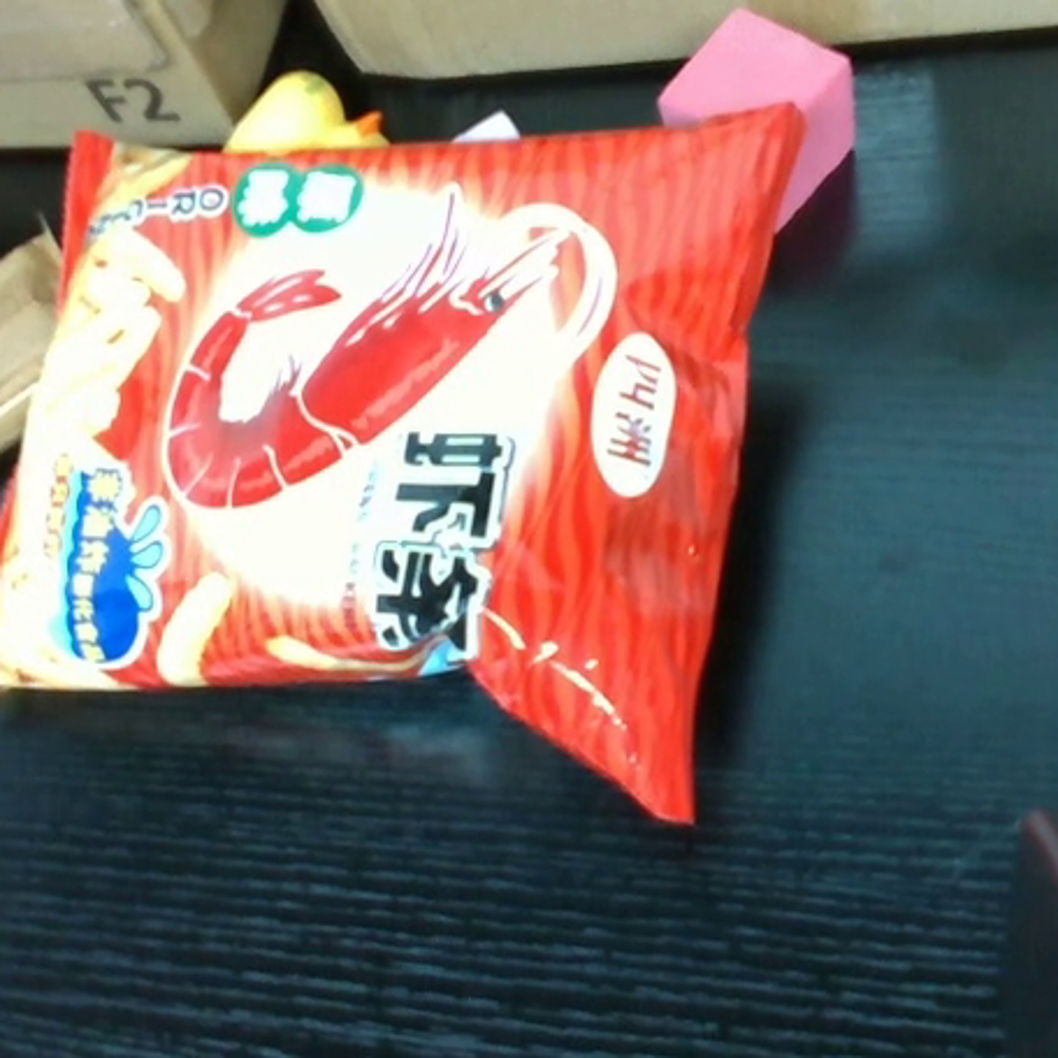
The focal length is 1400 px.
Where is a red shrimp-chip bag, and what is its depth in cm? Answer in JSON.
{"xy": [388, 414], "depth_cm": 30.9}
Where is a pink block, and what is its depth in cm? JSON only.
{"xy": [755, 61], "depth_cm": 37.4}
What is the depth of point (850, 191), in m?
0.392
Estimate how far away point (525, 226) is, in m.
0.311
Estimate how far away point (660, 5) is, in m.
0.405
